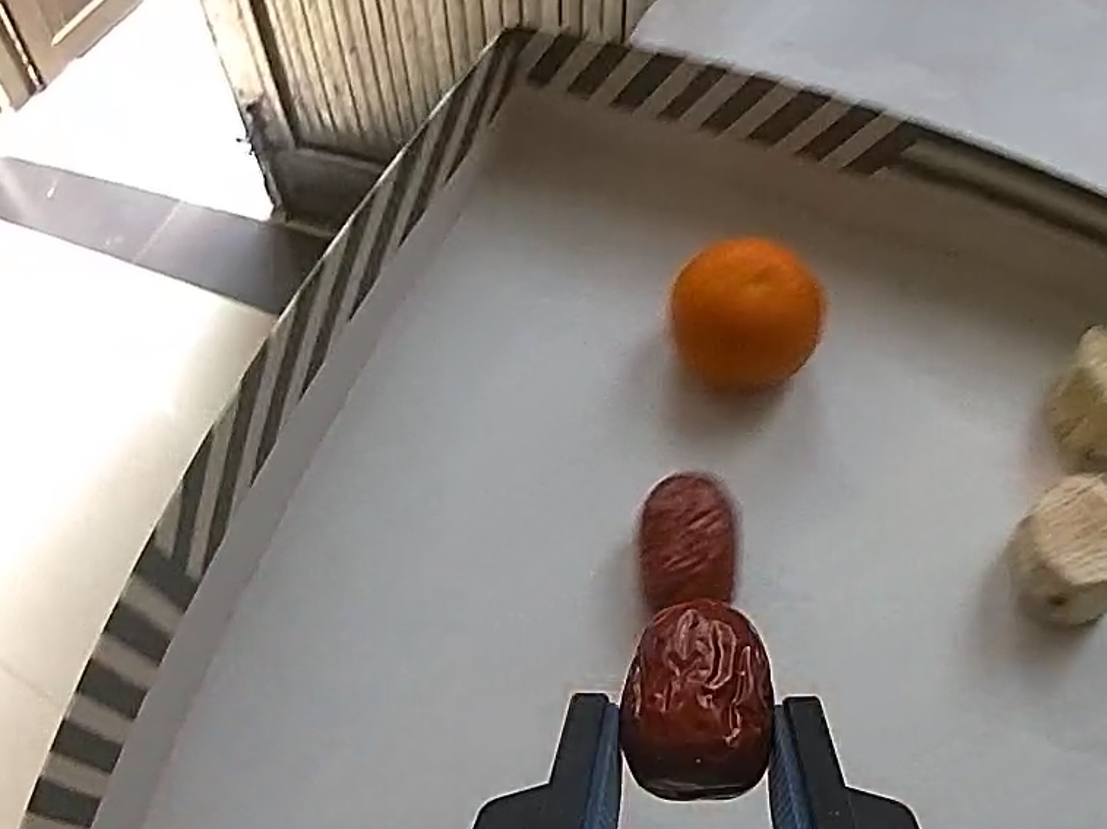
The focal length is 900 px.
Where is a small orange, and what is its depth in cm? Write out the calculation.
Location: (745, 300)
Opposite edges: (669, 313), (822, 313)
Apparent span = 822 - 669 = 153 px
Real span ≈ 3.1 cm
Distance = focal length · real span / apparent span = 900 · 3.1 / 153 = 18.2 cm
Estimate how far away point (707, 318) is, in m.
0.17
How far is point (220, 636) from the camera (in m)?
0.16
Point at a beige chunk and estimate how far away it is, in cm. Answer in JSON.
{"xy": [1078, 544], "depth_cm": 16.2}
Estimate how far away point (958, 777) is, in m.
0.16
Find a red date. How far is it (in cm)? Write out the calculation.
Location: (696, 709)
Opposite edges: (697, 601), (697, 797)
Apparent span = 797 - 601 = 196 px
Real span ≈ 2.7 cm
Distance = focal length · real span / apparent span = 900 · 2.7 / 196 = 12.4 cm
